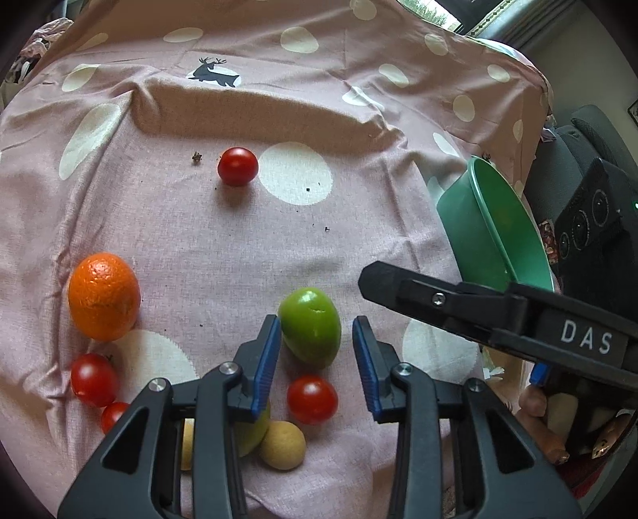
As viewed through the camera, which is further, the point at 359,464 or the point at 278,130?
the point at 278,130

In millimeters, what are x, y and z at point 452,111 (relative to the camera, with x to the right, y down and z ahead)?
(296, -333, 413)

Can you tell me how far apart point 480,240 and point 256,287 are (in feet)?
0.546

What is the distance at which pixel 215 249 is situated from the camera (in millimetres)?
142

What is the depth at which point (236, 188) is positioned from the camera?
165mm

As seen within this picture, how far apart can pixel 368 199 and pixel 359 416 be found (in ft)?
0.571

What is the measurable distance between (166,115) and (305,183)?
0.446 ft

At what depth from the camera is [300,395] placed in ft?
0.360

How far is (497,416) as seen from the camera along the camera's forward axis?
49mm

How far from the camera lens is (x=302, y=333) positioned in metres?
0.117

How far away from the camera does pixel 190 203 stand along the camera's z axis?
14.5cm

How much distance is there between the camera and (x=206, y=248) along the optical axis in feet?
0.458

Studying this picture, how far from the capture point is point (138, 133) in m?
0.134

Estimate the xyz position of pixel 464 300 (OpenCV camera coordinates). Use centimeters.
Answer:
(4.9, 1.3, 7.1)

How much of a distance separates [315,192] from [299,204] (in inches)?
0.81

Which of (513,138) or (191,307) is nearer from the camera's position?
(191,307)

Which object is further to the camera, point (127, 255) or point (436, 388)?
point (127, 255)

